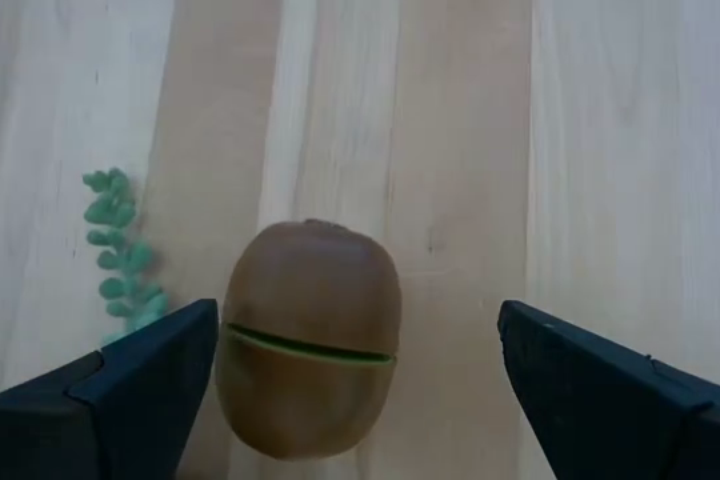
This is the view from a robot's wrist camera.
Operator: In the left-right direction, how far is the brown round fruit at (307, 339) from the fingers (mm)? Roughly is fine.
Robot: Left by 14 mm.
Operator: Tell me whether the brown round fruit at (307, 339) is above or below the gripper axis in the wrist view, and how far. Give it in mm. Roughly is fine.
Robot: Down by 3 mm.
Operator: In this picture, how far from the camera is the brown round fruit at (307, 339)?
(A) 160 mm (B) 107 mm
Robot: B
